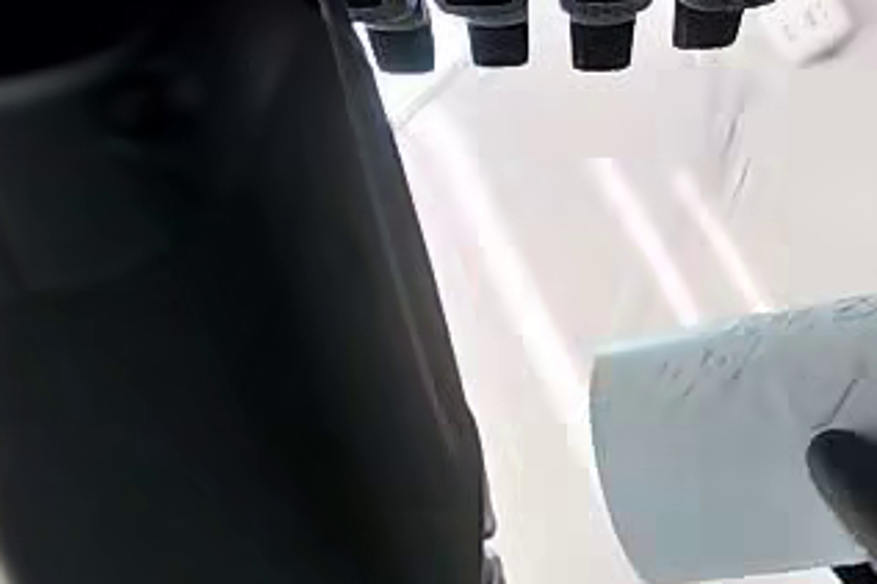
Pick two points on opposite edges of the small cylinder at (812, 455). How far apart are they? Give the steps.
True span ≈ 7.4 cm
Edge pixels: (790, 309), (830, 569)
Span in pixels = √((830 - 790)² + (569 - 309)²) = 263 px
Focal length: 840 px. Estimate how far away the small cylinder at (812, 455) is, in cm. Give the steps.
Depth = focal length × true span / span in pixels = 840 × 7.4 / 263 = 23.6 cm
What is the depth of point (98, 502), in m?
0.052
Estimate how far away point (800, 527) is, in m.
0.236
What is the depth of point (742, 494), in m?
0.237
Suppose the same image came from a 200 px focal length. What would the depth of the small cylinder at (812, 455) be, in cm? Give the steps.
Depth = focal length × true span / span in pixels = 200 × 7.4 / 263 = 5.6 cm
